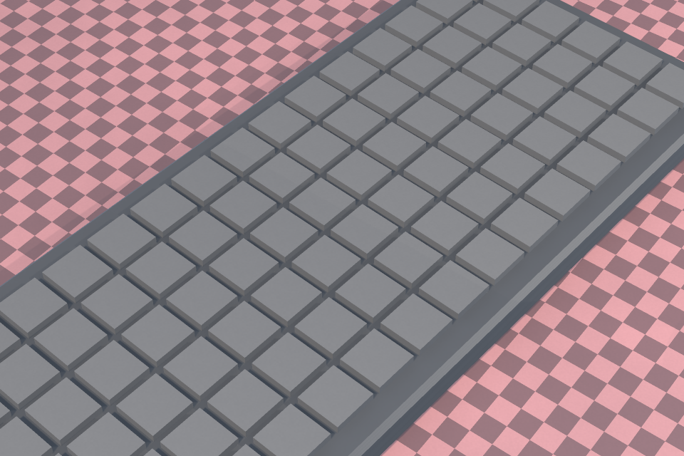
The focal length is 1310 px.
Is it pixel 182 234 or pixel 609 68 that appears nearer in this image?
pixel 182 234

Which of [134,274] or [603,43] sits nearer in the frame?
[134,274]

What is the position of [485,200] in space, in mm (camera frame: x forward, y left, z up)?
(446, -49, 9)

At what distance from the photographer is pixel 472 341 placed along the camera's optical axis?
1.344ft

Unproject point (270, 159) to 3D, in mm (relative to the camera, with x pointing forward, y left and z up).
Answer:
(463, 25, 24)

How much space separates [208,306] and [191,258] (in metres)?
0.024

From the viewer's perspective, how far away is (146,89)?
0.510 meters

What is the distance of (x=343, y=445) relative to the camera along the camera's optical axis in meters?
0.382

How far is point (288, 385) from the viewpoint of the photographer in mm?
393

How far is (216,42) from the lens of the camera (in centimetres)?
52.9

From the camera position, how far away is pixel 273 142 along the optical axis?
467 mm

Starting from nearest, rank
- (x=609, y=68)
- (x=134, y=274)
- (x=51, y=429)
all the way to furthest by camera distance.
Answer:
(x=51, y=429) < (x=134, y=274) < (x=609, y=68)

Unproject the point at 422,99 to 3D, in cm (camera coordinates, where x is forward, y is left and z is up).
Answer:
(48.1, -2.9, 4.7)

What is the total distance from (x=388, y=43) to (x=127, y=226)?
0.131 meters

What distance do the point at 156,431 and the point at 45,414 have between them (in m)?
0.034

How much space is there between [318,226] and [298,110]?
0.192ft

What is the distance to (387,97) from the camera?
48.1 centimetres

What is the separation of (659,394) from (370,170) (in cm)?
12.3

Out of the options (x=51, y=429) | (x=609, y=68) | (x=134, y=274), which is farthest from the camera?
(x=609, y=68)

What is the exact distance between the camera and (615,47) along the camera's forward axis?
0.506 m

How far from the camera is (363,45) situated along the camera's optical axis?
50.1 cm

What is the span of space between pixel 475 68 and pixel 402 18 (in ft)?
0.132
